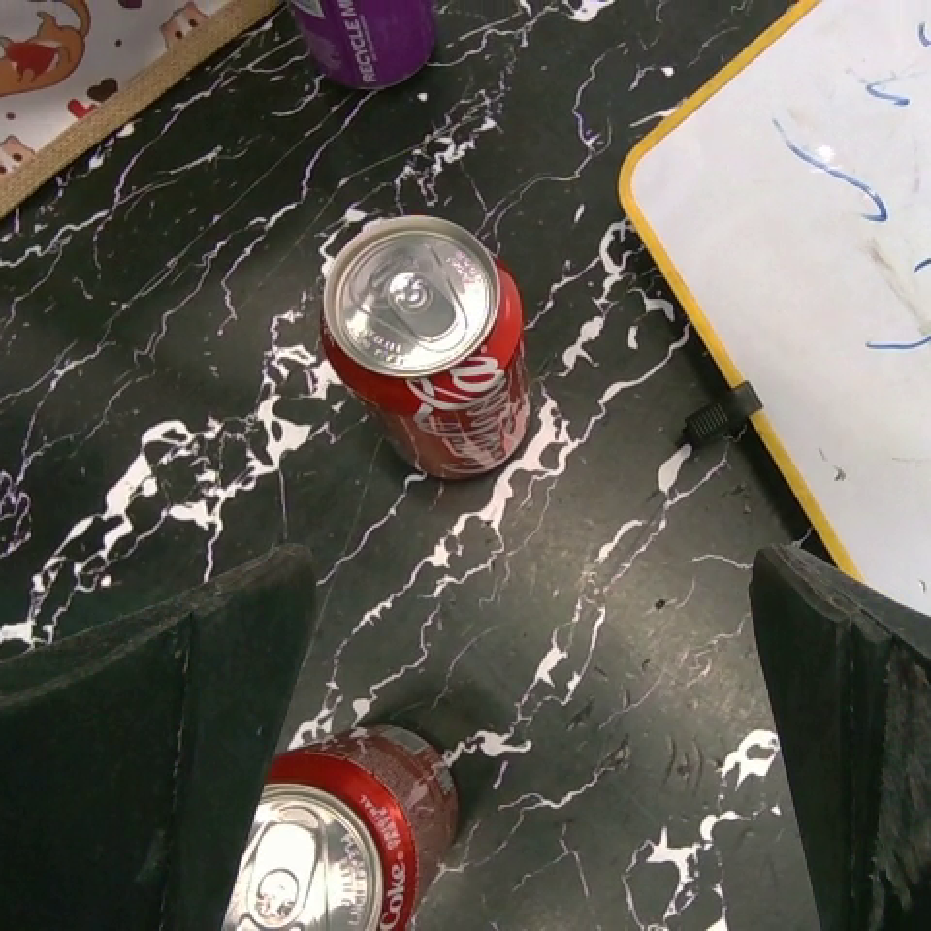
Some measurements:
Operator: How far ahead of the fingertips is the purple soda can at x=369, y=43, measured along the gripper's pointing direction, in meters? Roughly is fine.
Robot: 0.29 m
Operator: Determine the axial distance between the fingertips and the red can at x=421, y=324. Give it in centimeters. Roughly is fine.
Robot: 10 cm
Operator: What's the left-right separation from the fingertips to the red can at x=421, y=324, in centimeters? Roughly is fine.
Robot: 4 cm to the left
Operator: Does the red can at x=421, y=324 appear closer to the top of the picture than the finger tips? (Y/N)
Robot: Y
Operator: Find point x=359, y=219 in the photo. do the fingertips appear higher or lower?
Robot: lower
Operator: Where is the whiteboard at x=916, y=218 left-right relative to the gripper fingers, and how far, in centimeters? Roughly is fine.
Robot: 14 cm to the right
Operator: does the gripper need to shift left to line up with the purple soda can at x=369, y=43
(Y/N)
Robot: Y
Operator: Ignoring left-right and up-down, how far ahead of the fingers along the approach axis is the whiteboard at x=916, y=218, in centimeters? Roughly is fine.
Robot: 17 cm
